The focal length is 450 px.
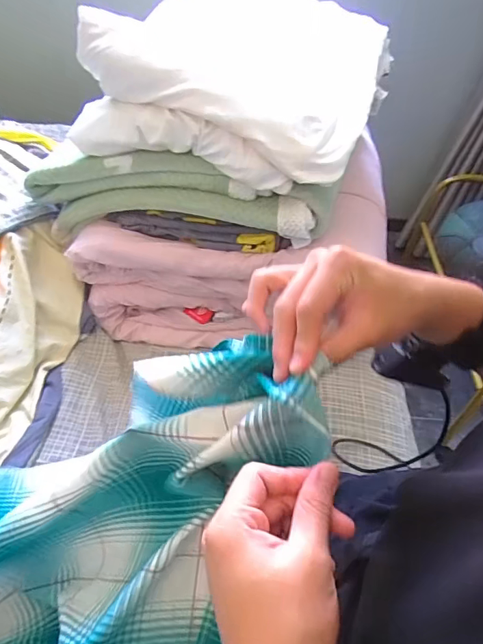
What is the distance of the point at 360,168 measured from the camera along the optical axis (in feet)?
2.86

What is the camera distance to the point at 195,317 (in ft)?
2.65

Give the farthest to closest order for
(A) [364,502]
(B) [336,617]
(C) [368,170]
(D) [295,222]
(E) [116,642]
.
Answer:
(C) [368,170], (D) [295,222], (A) [364,502], (E) [116,642], (B) [336,617]

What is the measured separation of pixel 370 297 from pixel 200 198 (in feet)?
1.40

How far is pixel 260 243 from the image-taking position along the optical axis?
2.322ft

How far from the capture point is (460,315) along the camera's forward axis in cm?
34.9

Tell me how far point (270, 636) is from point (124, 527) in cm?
28.4

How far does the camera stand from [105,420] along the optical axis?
744 millimetres

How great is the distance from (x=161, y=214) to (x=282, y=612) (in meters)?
0.60

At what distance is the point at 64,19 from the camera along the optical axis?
1190 millimetres

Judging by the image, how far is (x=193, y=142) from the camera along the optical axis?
24.71 inches

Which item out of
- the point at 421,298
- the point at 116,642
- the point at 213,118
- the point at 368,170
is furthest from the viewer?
the point at 368,170

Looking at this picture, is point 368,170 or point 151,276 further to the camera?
point 368,170

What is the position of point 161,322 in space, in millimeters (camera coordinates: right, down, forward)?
(-146, -2, 817)

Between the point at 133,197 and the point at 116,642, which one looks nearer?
the point at 116,642

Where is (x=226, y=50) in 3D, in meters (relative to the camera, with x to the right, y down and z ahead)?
(-0.030, -0.543, 0.883)

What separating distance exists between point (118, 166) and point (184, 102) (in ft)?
0.52

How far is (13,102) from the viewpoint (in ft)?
4.91

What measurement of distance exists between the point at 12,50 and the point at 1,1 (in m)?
0.19

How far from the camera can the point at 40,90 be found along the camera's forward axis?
4.728ft

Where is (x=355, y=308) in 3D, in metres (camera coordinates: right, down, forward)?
(0.077, -0.010, 0.315)

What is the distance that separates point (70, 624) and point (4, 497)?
0.27 metres

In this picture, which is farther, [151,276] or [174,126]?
[151,276]
